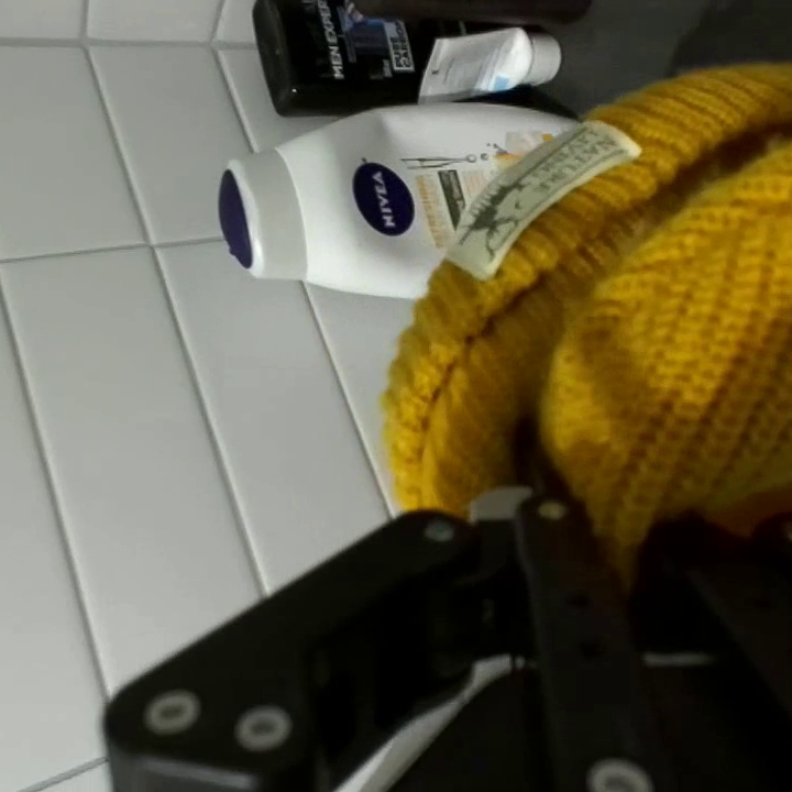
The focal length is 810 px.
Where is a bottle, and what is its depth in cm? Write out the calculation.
Pixel: (385, 204)
Endpoints: (392, 107), (402, 296)
Size in the image = √((402 - 392)² + (296 - 107)²) = 189 px
Actual size ≈ 10.7 cm
Depth = focal length × actual size / size in the image = 810 × 10.7 / 189 = 45.9 cm
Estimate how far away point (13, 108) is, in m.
0.426
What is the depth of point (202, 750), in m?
0.080
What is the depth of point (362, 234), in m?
0.409
